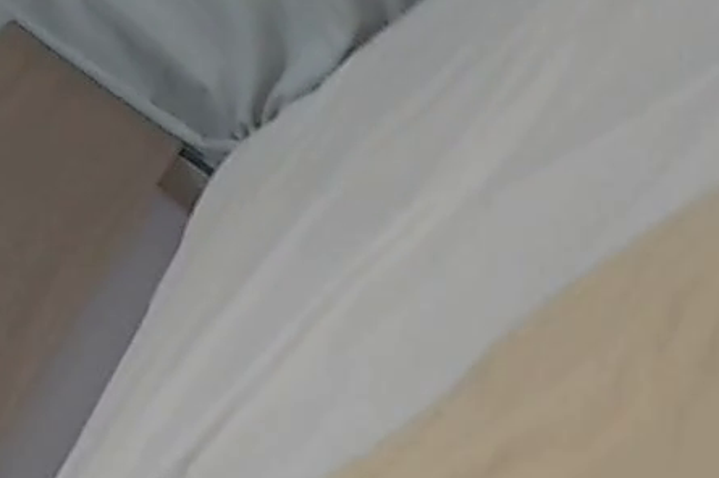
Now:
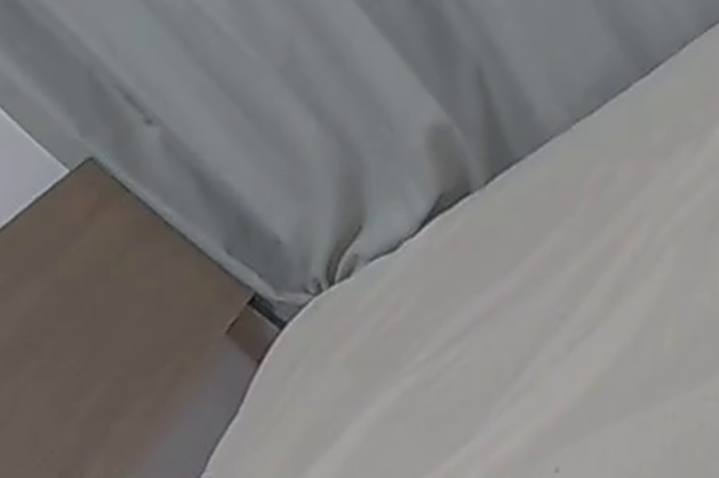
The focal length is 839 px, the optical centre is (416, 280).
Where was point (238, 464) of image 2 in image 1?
[179, 297]
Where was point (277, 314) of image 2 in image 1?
[206, 161]
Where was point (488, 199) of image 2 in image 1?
[405, 26]
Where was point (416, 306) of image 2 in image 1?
[340, 128]
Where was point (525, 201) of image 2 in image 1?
[440, 21]
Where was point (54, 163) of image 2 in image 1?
out of view
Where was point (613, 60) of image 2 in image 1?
out of view
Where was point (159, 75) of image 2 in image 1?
out of view
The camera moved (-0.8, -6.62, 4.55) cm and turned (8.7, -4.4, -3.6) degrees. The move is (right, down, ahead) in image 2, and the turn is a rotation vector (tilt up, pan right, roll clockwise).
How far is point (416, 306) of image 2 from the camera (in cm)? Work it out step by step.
Match in image 1: (340, 128)
Lens distortion: small
Without the rotation = (340, 128) rotated by (-8.7, 4.4, 3.6) degrees = (411, 255)
Parallax in y = 255 - 306 = -51 px
Pixels from centre = 255 - 280 = -25 px
Depth = (focal length * move down - pixels from centre * move ahead) / parallax = (839 * (-6.62) - (-25) * 4.55) / (-51) = (-5554.18 - (-113.75)) / (-51) = -5440.43 / (-51) = 106.7 cm
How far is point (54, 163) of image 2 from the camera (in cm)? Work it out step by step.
Match in image 1: out of view, so can't triangulate
Estimated depth ~ 144.5 cm
